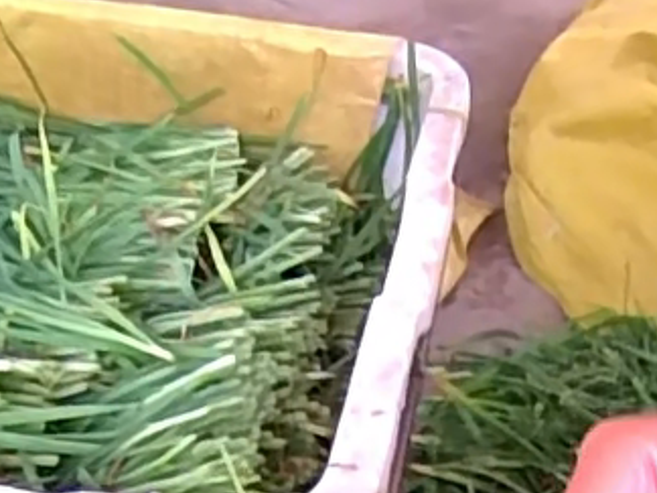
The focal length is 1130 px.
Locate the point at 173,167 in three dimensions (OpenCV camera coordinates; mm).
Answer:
(-108, -55, 793)

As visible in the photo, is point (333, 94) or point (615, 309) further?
point (615, 309)

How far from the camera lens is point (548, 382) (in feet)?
3.127

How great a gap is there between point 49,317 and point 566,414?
0.469 metres

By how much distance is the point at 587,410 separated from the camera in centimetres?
90.1

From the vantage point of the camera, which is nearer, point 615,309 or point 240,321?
point 240,321

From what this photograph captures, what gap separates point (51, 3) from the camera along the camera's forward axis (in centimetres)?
83.2

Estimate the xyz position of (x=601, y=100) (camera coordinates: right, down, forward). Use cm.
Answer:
(28.9, -15.5, 119.0)

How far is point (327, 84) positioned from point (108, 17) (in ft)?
0.559

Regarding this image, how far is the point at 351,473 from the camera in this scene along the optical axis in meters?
0.473

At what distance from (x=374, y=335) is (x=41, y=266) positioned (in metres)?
0.232

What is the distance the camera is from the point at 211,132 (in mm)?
850

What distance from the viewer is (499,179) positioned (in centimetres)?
133.9

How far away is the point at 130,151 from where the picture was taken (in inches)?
31.15

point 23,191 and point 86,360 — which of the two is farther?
point 23,191

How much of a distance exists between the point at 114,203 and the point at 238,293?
0.350 ft

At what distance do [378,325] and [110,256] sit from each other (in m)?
0.214

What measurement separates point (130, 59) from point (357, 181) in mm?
191

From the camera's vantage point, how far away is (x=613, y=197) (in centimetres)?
117.8

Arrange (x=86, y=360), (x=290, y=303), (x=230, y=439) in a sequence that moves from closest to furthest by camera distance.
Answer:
(x=230, y=439) → (x=86, y=360) → (x=290, y=303)

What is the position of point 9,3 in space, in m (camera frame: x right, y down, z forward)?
(-0.235, -0.179, 0.838)

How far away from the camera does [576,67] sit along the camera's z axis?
120.7 cm

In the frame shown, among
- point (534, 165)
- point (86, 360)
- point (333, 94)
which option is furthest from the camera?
point (534, 165)
